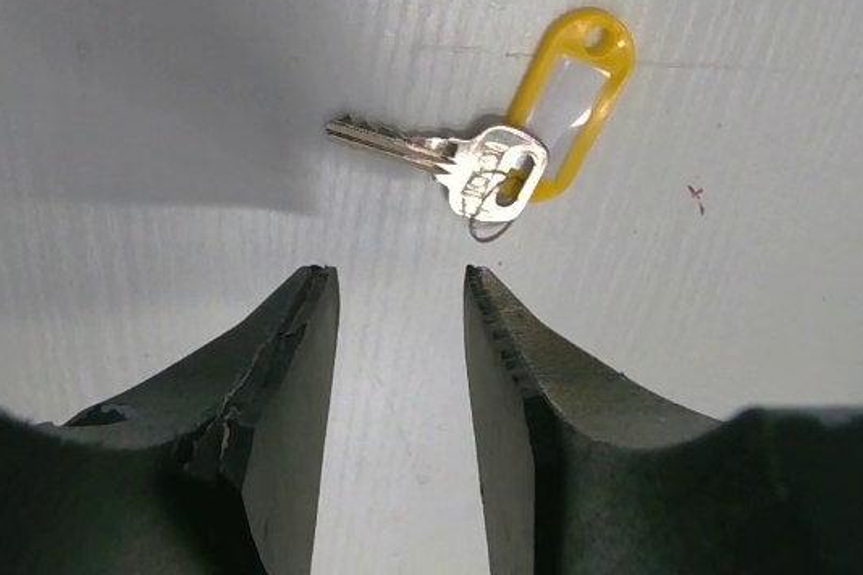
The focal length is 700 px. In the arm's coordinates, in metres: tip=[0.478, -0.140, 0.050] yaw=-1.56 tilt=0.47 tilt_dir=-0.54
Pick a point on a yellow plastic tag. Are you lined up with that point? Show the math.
Yellow plastic tag: at (589, 41)
Going straight down, the gripper lands at: (370, 216)
Error right in the picture ≈ 0.052 m
Error up in the picture ≈ 0.041 m
Picture right, in the arm's axes = (cos(yaw), sin(yaw)) = (cos(-1.56), sin(-1.56)) = (0.011, -1.000)
Picture up, in the arm's axes = (-sin(yaw), cos(yaw)) = (1.000, 0.011)
Move = error right × picture right + error up × picture up = 0.052 × (0.011, -1.000) + 0.041 × (1.000, 0.011) = (0.042, -0.052) m
Goal = tip + move = (0.478, -0.140) + (0.042, -0.052) = (0.520, -0.192) m
Length of the move = √(0.042² + (-0.052)²) = 0.067 m
Lined up (within 0.02 m)? 0.067 ≥ 0.02, so no
